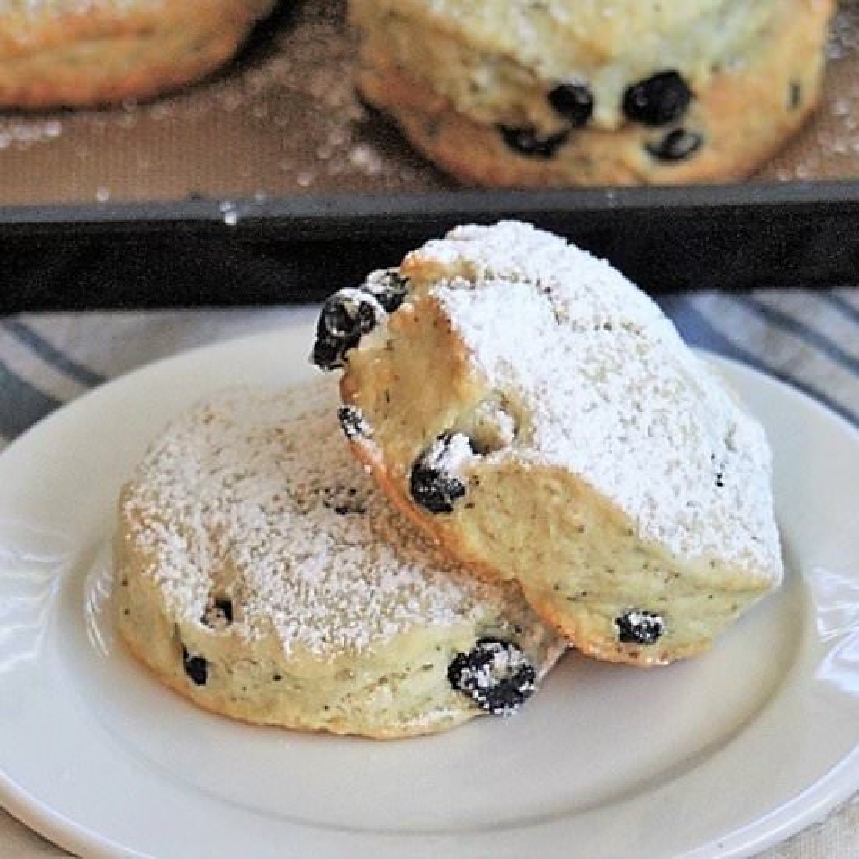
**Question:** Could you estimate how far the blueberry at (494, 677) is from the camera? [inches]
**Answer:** 12 inches

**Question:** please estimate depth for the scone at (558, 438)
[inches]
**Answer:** 12 inches

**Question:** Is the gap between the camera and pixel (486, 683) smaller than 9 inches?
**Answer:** No

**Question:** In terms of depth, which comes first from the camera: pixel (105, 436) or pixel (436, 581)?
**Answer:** Pixel (436, 581)

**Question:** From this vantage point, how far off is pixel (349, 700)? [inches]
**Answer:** 12 inches

